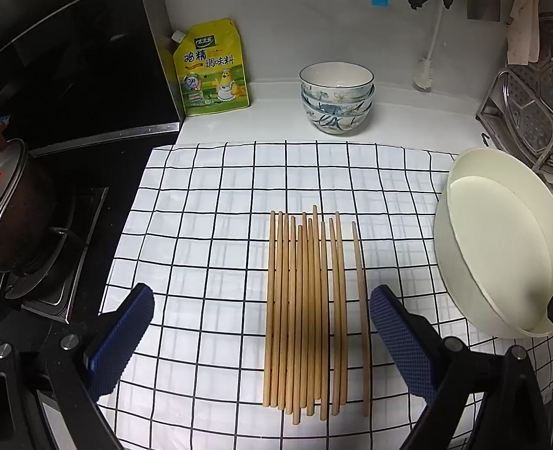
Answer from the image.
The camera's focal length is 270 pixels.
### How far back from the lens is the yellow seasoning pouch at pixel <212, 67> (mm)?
It's roughly 417 millimetres from the lens.

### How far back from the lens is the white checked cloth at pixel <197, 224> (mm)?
It's roughly 351 millimetres from the lens.

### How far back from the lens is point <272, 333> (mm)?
It's roughly 279 millimetres from the lens.

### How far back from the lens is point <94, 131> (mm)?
It's roughly 448 millimetres from the lens.

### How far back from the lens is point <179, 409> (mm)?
It's roughly 230 millimetres from the lens.

